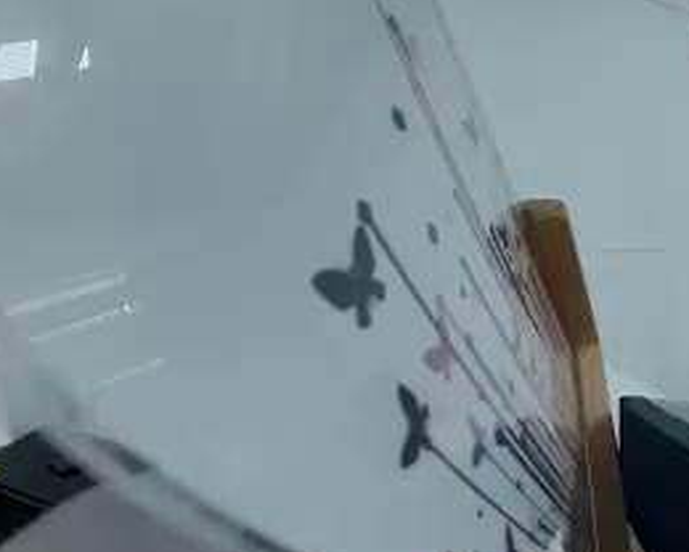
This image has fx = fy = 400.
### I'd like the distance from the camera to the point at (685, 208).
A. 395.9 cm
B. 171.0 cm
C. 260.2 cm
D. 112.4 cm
D

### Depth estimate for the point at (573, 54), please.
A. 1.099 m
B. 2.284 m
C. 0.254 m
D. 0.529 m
A

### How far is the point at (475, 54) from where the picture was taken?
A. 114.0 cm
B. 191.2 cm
A

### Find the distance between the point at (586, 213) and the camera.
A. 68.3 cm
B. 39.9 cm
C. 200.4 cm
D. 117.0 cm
D

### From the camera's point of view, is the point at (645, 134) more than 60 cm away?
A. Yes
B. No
A

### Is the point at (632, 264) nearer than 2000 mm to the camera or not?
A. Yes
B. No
A

